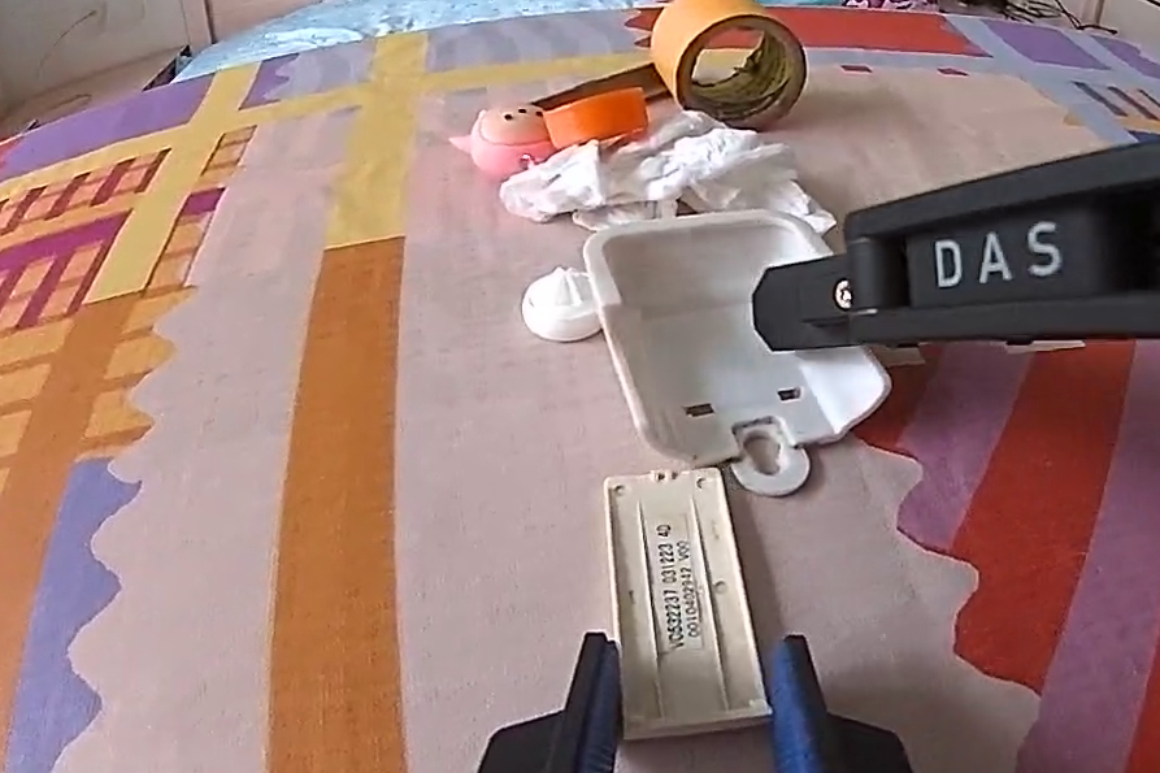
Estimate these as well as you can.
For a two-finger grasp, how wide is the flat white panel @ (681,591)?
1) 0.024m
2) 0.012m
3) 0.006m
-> 1)
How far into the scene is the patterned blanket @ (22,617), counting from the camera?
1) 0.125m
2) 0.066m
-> 1)
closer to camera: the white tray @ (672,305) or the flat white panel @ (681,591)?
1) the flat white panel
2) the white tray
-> 1)
